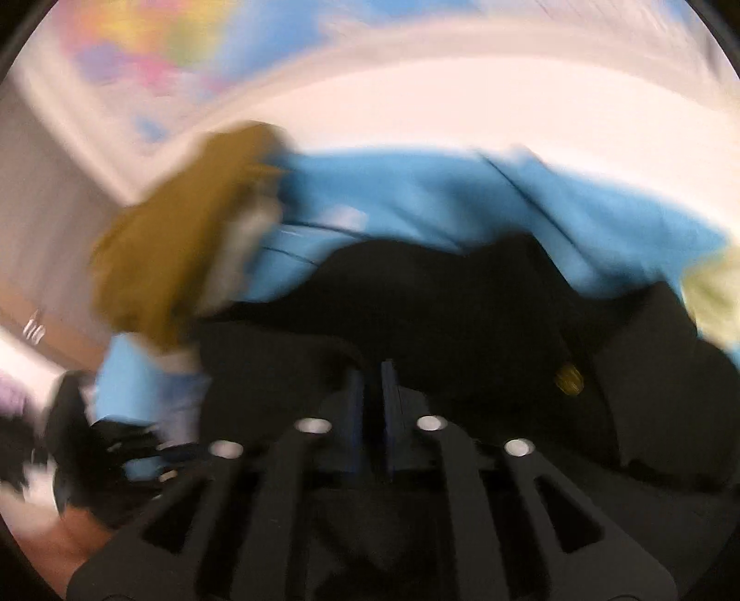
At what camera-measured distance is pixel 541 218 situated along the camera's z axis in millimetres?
185

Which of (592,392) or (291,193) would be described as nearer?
(592,392)

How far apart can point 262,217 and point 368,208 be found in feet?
0.357

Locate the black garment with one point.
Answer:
(463, 301)

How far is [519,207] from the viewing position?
190 mm

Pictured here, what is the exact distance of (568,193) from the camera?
0.539 ft

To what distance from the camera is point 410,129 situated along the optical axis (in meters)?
0.203

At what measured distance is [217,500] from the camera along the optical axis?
47 mm

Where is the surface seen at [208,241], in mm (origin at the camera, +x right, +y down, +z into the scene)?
(-143, -52, 217)

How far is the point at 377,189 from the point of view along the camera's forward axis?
0.840 ft

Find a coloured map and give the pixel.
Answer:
(162, 46)

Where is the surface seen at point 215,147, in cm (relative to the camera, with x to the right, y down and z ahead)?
(-17.8, -17.5, 25.5)

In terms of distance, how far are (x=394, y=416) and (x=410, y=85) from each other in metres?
0.225

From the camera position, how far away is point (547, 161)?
0.540 feet

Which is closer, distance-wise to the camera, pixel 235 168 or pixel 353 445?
pixel 353 445

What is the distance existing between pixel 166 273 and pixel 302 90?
0.678 ft

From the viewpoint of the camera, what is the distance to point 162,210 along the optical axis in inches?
9.05

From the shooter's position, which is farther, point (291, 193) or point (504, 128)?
point (291, 193)

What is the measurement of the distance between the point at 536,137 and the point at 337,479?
0.224 m
